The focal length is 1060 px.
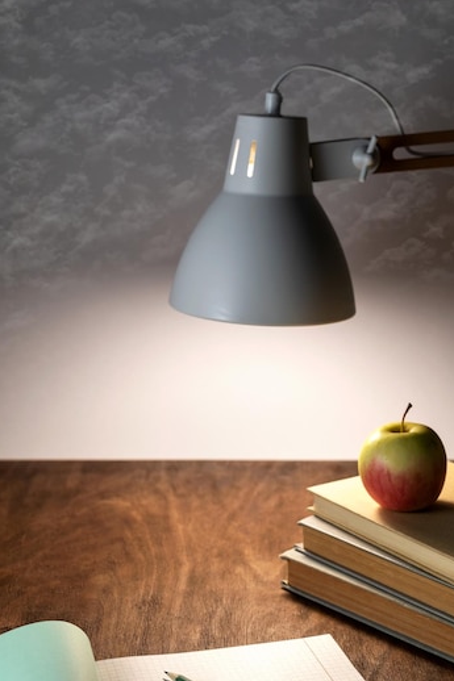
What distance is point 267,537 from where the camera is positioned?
1404 millimetres

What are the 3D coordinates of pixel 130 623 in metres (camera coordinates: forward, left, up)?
(1.16, 0.10, -0.31)

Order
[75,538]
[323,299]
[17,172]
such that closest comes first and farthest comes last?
[323,299] → [75,538] → [17,172]

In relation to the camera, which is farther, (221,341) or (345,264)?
(221,341)

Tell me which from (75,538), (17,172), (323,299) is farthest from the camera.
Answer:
(17,172)

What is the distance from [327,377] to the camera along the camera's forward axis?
180 centimetres

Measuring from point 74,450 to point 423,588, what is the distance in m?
0.82

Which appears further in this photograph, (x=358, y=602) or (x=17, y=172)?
(x=17, y=172)

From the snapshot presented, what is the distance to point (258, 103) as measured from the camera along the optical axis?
169 centimetres

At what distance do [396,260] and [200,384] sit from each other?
0.39 metres

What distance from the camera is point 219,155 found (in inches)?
67.6

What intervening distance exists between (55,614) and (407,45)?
1.04 m

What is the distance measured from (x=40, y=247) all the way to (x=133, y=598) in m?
0.72

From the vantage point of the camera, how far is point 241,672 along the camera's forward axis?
1047mm

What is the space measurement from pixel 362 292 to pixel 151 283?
35 cm

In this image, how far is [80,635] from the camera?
1.04 m

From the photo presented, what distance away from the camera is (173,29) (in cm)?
168

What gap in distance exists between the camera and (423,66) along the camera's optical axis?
1.69 metres

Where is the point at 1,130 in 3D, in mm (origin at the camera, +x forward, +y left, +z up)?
(1694, 360, 336)

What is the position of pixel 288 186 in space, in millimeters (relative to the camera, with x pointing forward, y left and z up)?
(1100, -64, 160)

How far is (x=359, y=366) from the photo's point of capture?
1.79m

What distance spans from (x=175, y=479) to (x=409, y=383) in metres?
0.44
